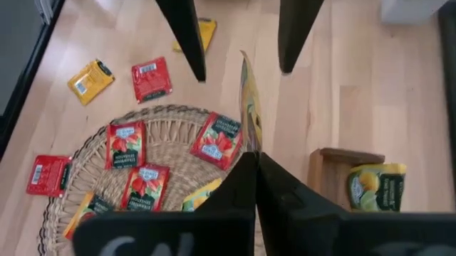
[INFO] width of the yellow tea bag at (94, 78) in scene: 7.4 centimeters
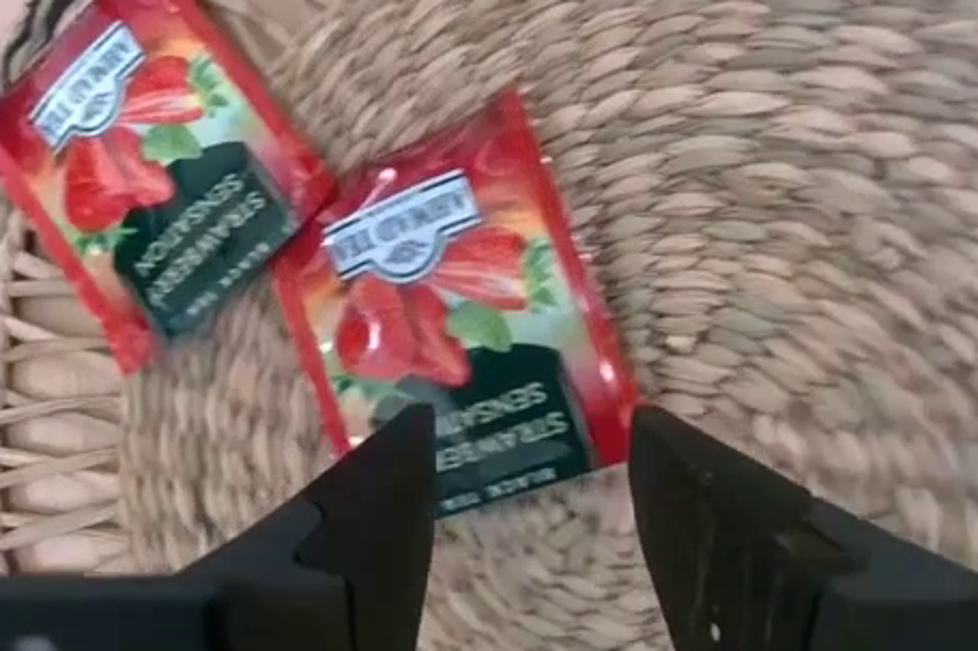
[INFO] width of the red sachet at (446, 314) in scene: 6.4 centimeters
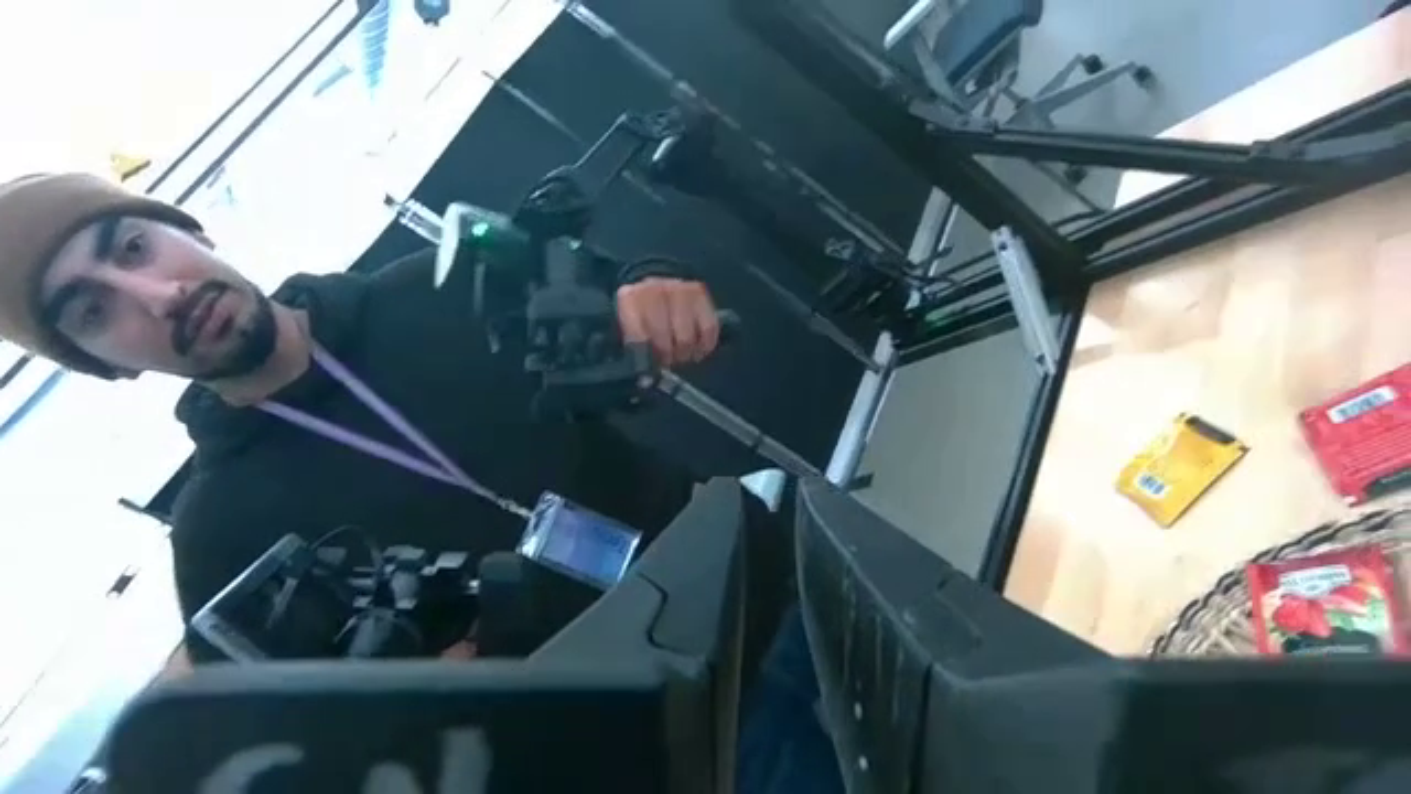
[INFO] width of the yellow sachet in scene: 5.4 centimeters
